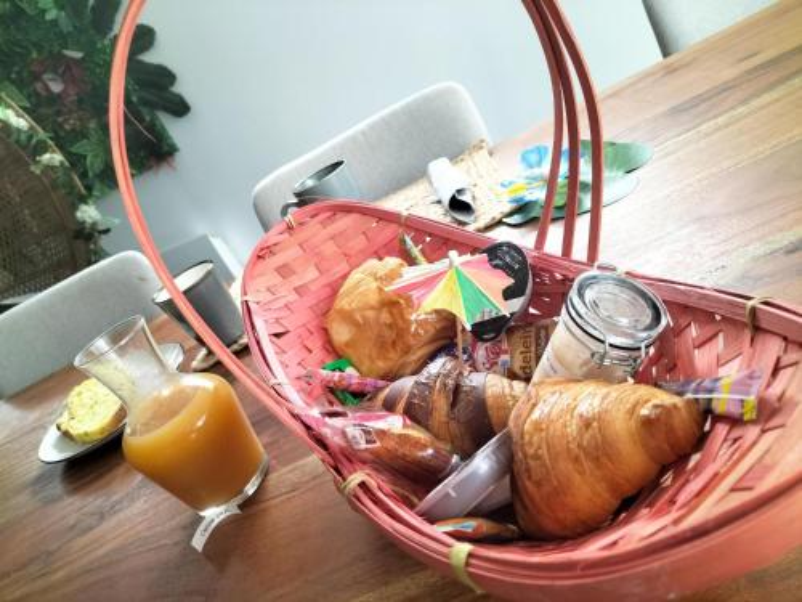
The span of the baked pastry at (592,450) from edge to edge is 8 cm.
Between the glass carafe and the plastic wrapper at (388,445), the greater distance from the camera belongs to the glass carafe.
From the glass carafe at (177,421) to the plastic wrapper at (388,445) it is 22 cm.
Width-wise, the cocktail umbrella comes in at 8 cm.
